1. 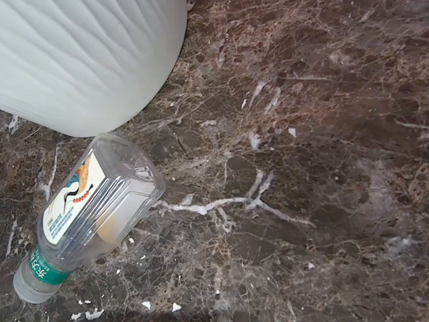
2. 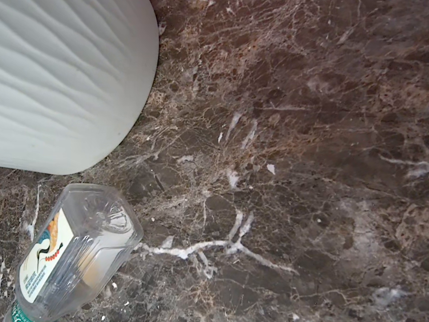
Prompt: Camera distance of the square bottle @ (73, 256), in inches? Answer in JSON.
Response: {"value_in": 7.9}

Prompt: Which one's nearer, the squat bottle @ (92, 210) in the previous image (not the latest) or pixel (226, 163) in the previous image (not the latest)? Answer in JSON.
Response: {"value": "squat bottle @ (92, 210) in the previous image (not the latest)"}

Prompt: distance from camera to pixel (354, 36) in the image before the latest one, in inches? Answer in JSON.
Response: {"value_in": 9.9}

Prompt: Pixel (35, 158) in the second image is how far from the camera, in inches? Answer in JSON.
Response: {"value_in": 9.6}

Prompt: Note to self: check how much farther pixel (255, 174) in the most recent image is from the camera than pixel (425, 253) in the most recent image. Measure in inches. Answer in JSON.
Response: {"value_in": 1.9}

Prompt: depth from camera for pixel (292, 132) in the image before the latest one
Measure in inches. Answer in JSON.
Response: {"value_in": 9.7}

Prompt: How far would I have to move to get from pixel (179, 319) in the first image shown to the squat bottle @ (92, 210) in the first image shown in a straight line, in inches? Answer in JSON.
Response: {"value_in": 4.2}

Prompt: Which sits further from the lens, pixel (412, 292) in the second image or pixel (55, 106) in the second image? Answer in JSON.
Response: {"value": "pixel (55, 106) in the second image"}

